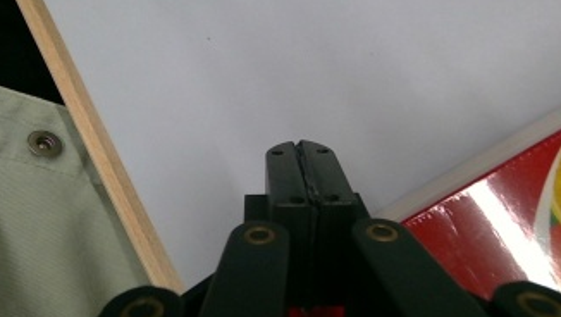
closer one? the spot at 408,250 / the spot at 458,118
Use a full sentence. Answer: Of the spot at 408,250 and the spot at 458,118, the lower depth value goes to the spot at 408,250.
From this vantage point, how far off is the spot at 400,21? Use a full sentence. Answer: The distance between the camera and the spot at 400,21 comes out to 16.2 centimeters.
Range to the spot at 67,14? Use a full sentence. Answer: The camera is separated from the spot at 67,14 by 16.2 centimeters.
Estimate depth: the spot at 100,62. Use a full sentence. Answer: Looking through the camera, the spot at 100,62 is about 15.9 centimeters away.
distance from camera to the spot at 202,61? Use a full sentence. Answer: The estimated depth of the spot at 202,61 from the camera is 15.9 centimeters.
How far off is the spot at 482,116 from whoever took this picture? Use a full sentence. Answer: The distance between the camera and the spot at 482,116 comes out to 15.6 centimeters.
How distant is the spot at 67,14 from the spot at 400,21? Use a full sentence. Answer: The distance from the spot at 400,21 to the spot at 67,14 is 14.8 centimeters.
